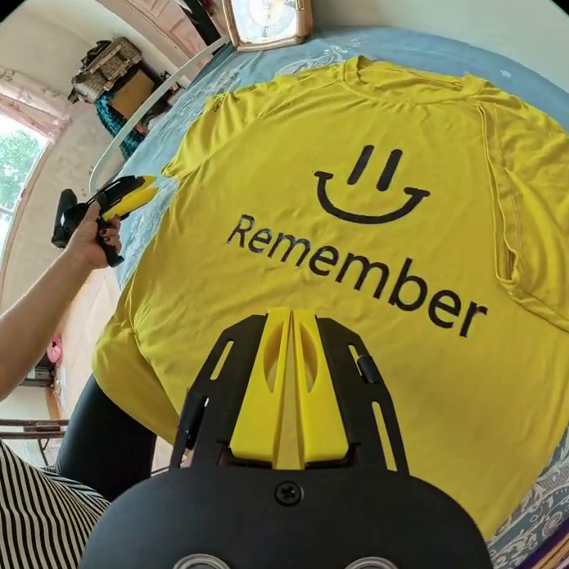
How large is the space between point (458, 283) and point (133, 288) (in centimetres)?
51.0

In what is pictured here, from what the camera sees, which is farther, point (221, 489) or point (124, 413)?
point (124, 413)

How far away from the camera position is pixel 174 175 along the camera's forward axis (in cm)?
48.5

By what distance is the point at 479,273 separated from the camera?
18.4cm

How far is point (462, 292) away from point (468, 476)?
186 mm

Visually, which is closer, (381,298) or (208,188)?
(381,298)

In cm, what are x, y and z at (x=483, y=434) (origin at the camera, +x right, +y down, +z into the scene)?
(19.0, 13.4, 13.5)

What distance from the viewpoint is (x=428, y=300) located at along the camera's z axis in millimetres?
201

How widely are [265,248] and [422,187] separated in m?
0.21

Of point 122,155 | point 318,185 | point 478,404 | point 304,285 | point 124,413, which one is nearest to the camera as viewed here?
point 478,404

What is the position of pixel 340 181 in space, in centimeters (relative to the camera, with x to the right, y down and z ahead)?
(7.3, -13.8, 28.6)

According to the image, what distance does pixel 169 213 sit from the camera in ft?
1.39

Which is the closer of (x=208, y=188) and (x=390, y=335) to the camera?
(x=390, y=335)

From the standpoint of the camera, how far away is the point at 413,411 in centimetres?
17.4

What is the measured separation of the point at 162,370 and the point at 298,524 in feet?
1.16

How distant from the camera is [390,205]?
0.25m

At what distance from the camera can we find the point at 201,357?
0.29 metres

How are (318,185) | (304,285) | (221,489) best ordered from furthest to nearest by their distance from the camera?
(318,185)
(304,285)
(221,489)

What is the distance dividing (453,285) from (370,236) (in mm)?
104

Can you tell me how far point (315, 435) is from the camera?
2.24 inches

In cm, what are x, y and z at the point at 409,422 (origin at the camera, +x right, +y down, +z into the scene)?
(12.0, 12.7, 17.2)

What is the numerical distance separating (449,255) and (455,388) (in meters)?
0.13

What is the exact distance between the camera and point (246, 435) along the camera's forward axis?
5.7cm
